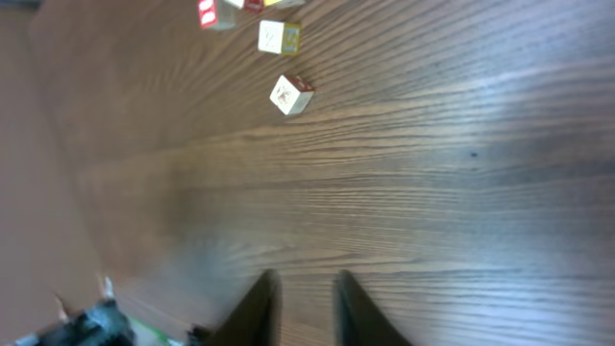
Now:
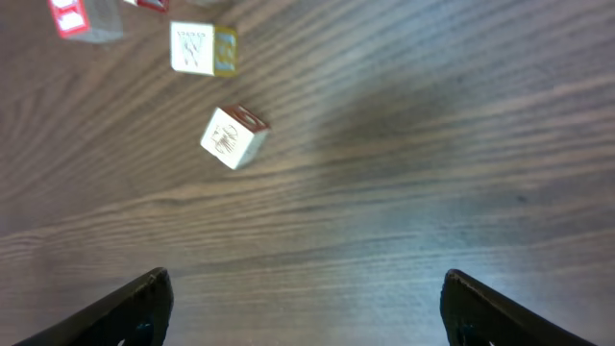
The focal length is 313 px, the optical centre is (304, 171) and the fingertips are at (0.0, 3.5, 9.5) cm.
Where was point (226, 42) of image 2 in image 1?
[292, 33]
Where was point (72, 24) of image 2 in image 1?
[208, 19]
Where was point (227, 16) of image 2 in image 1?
[295, 16]
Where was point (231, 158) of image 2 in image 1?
[285, 107]
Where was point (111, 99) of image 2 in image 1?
[224, 66]
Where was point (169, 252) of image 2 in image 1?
[246, 172]
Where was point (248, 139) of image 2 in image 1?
[296, 96]
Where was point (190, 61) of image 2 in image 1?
[269, 45]
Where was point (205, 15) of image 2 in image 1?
[283, 14]
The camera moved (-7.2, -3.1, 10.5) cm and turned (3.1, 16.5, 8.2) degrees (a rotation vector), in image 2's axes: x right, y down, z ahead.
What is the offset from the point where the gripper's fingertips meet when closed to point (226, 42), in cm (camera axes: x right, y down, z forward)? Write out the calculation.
Match in image 1: (292, 33)
Lens distortion: small
With the camera's turn undone = (292, 33) rotated by (-3.1, -16.5, -8.2) degrees = (180, 55)
Disparity in x = 180 − 226 = -46 px
Pixels from centre = 180 − 304 = -124 px
Depth = (focal length × move right − pixels from centre × move ahead) ÷ disparity = (313 × (-7.2) − (-124) × 10.5) ÷ (-46) = (-2253.6 − (-1302)) ÷ (-46) = -951.6 ÷ (-46) = 20.7 cm
Right of the camera = (x − centre x) × depth ÷ focal length = (226 − 304) × 20.7 ÷ 313 = -5.2 cm
Down from the camera = (y − centre y) × depth ÷ focal length = (42 − 171) × 20.7 ÷ 313 = -8.5 cm
From the fingertips = (right, down, depth) − fingertips = (-5.2, -8.5, 20.7) − (0.0, 3.5, 9.5) = (-5.2, -12.0, 11.2) cm
Would closing now pinch that exact spot? no
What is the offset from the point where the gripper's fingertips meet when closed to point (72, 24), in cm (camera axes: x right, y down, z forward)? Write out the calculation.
Match in image 1: (208, 19)
Lens distortion: small
With the camera's turn undone = (208, 19) rotated by (-3.1, -16.5, -8.2) degrees = (77, 42)
Disparity in y = 42 − 24 = 18 px
Pixels from centre = 42 − 171 = -129 px
Depth = (focal length × move down − pixels from centre × move ahead) ÷ disparity = (313 × (-3.1) − (-129) × 10.5) ÷ 18 = (-970.3 − (-1354.5)) ÷ 18 = 384.2 ÷ 18 = 21.3 cm
Right of the camera ≈ -16.1 cm
Down from the camera ≈ -10.2 cm
From the fingertips = (right, down, depth) − fingertips = (-16.1, -10.2, 21.3) − (0.0, 3.5, 9.5) = (-16.1, -13.7, 11.8) cm
Would closing now pinch that exact spot? no
